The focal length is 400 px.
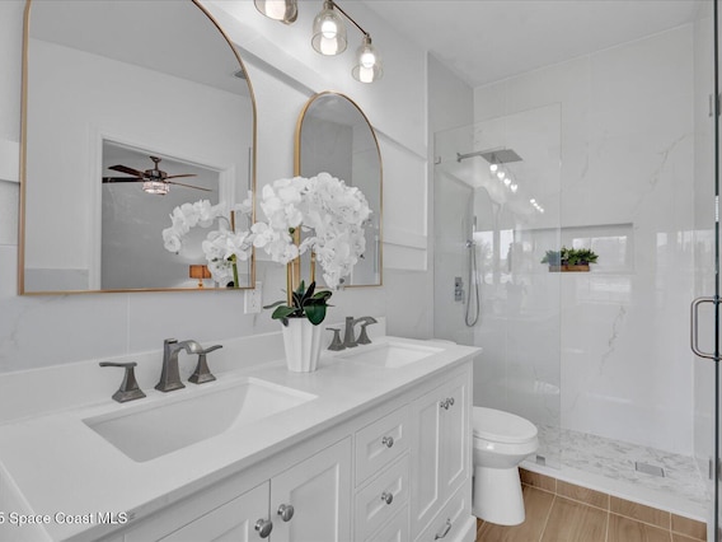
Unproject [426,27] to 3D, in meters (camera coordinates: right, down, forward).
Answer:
(0.39, -1.46, 2.39)

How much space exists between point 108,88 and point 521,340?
7.95ft

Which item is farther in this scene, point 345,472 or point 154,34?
point 154,34

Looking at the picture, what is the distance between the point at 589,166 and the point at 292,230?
2.40 meters

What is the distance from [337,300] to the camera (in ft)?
6.22

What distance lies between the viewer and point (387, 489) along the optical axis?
1.22 meters

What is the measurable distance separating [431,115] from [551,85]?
1001mm

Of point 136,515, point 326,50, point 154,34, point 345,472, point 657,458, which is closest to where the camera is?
point 136,515

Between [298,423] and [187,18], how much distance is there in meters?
1.31

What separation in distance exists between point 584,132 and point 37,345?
126 inches

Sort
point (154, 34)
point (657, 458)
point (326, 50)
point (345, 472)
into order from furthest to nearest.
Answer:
point (657, 458)
point (326, 50)
point (154, 34)
point (345, 472)

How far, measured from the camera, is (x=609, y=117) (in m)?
2.72

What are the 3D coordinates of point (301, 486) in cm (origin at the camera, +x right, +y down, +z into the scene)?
(-14, 50, 92)

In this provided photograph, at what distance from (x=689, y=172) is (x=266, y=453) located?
2.98 metres

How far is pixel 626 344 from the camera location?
2645 mm

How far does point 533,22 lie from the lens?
2.37 meters

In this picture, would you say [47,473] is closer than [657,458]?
Yes

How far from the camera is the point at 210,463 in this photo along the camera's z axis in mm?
719

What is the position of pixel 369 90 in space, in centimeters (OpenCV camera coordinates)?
(4, -97, 214)

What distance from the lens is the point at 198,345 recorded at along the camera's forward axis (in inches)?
46.0

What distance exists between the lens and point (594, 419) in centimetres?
274

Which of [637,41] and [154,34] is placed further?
[637,41]

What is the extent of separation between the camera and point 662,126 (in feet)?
8.37
